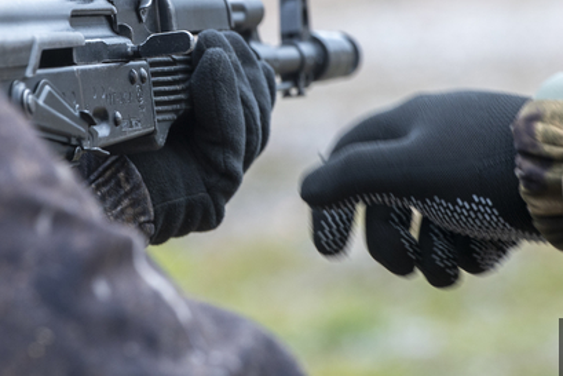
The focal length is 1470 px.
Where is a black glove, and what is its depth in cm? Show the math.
Pixel: (426, 181)
Edges: (313, 208), (514, 167)
Apparent size = √((514 − 313)² + (208 − 167)²) = 205 px
Actual size ≈ 15.5 cm
Distance from the camera = focal length × actual size / apparent size = 1470 × 15.5 / 205 = 111.1 cm
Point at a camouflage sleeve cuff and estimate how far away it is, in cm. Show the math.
Pixel: (547, 163)
Edges: (545, 101), (549, 243)
Apparent size = √((549 − 545)² + (243 − 101)²) = 142 px
Actual size ≈ 9.9 cm
Distance from the camera = focal length × actual size / apparent size = 1470 × 9.9 / 142 = 102.5 cm
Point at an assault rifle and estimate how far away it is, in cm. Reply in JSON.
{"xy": [125, 50], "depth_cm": 110.5}
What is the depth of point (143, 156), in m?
1.156
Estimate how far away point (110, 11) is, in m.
1.109
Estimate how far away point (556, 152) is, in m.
1.021
